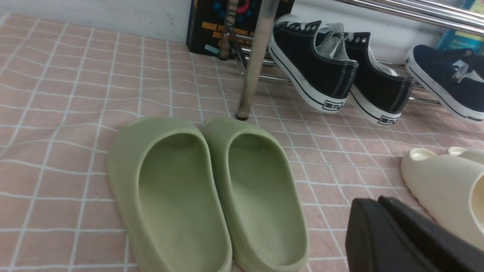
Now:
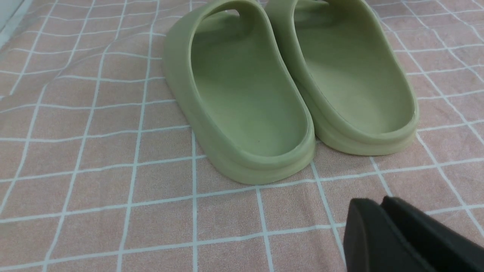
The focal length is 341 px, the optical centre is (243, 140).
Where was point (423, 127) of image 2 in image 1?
[312, 257]
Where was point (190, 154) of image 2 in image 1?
[122, 261]
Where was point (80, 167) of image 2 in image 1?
[16, 264]
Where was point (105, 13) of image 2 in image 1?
[56, 90]
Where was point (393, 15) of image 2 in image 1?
[303, 146]
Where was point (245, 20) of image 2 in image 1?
[189, 140]
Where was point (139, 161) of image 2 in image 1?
[74, 263]
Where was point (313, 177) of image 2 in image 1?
out of view
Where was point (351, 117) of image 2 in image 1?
[261, 244]
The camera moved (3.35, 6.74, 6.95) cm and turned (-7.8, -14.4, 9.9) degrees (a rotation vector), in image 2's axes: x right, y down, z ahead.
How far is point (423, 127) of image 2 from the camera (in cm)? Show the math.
Match in image 1: (312, 257)
Lens distortion: small
Without the rotation = (312, 257) rotated by (7.8, 14.4, -9.9) degrees = (420, 194)
Shift in y = 194 - 127 = 67 px
Pixels from centre = 194 - 140 = 54 px
Depth = (focal length · move down - pixels from centre · move ahead) / shift = (341 · 6.74 - 54 · 6.95) / 67 = (2298.34 - 375.3) / 67 = 1923.04 / 67 = 28.7 cm
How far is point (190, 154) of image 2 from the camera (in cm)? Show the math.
Match in image 1: (122, 261)
Lens distortion: small
Without the rotation = (122, 261) rotated by (7.8, 14.4, -9.9) degrees = (231, 217)
Shift in y = 217 - 154 = 63 px
Pixels from centre = 217 - 140 = 77 px
Depth = (focal length · move down - pixels from centre · move ahead) / shift = (341 · 6.74 - 77 · 6.95) / 63 = (2298.34 - 535.15) / 63 = 1763.19 / 63 = 28.0 cm
